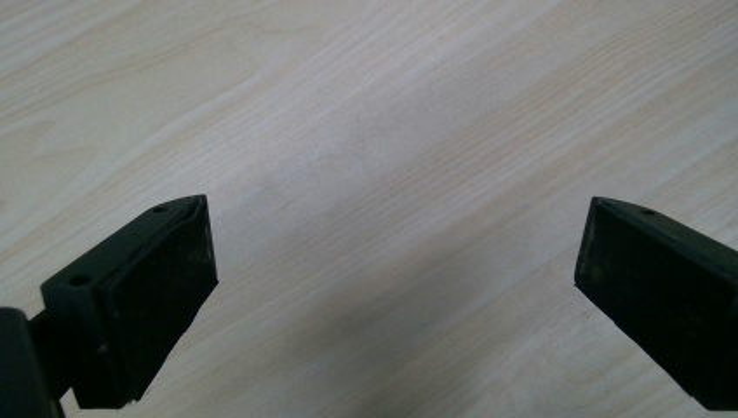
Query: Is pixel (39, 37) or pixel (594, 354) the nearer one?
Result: Pixel (594, 354).
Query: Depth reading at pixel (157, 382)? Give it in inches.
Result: Around 5.2 inches.
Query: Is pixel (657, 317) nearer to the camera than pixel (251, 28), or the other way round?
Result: Pixel (657, 317).
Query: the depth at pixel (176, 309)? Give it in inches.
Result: Around 3.0 inches.
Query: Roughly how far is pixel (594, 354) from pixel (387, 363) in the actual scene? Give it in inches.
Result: Around 2.8 inches.
